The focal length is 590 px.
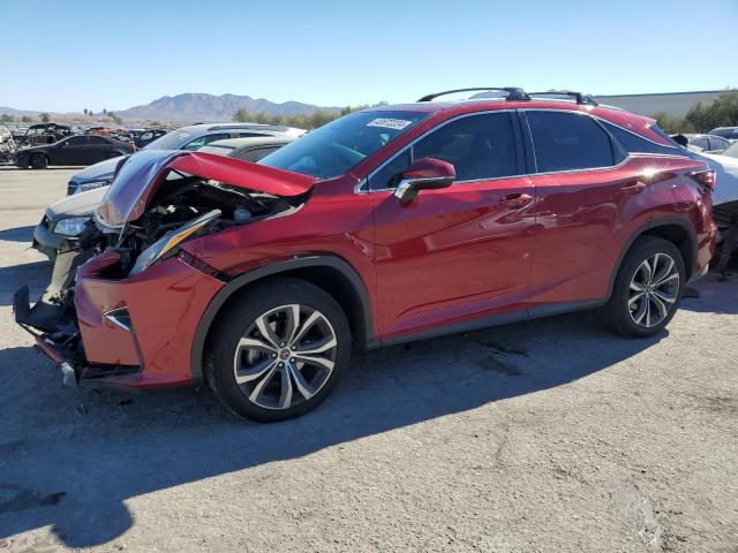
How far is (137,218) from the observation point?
338cm

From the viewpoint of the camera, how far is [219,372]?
10.7ft

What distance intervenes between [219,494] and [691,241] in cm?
427

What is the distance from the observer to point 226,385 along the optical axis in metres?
3.29

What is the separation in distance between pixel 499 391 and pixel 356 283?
1285 millimetres

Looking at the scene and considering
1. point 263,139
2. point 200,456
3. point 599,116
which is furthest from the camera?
point 263,139

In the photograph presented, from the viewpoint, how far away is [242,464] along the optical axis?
3.11 meters

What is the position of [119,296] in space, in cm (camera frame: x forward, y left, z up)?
(310, 131, -11)

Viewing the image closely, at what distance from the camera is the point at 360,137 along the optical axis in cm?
409

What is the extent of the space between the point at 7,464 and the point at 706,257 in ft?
17.6

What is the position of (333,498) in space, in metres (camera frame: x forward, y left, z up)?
(2.86, 0.17, -1.08)

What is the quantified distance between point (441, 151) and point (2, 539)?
125 inches

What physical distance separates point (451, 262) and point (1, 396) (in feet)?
9.89

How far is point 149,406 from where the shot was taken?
3689mm

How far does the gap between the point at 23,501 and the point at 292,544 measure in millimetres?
1328

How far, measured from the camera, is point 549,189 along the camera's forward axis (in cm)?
418

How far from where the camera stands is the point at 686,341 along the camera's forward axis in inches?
195

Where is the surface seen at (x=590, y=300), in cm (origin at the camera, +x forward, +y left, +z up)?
(459, -172, -18)

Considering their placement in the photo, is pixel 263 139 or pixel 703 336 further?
pixel 263 139

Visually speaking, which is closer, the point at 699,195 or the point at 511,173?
the point at 511,173

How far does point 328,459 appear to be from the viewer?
3176mm

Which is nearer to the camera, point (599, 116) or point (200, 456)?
point (200, 456)

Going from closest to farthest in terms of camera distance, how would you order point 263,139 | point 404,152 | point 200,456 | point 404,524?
point 404,524
point 200,456
point 404,152
point 263,139
